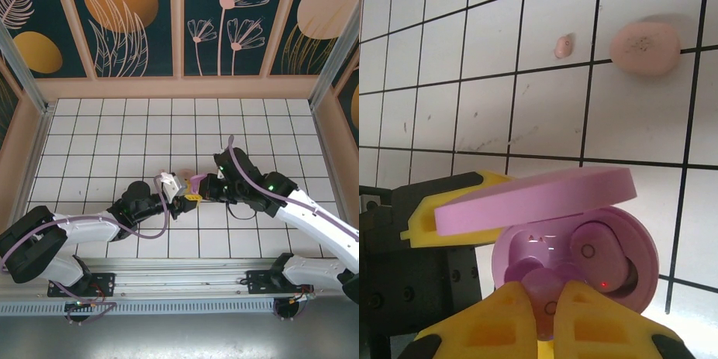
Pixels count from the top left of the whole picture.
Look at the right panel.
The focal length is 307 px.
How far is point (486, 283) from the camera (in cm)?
39.1
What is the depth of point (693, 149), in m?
0.26
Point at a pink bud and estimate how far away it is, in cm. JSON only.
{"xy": [562, 46], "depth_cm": 32.2}
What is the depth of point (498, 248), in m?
0.11
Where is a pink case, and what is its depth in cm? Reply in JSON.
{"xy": [645, 48], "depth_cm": 25.9}
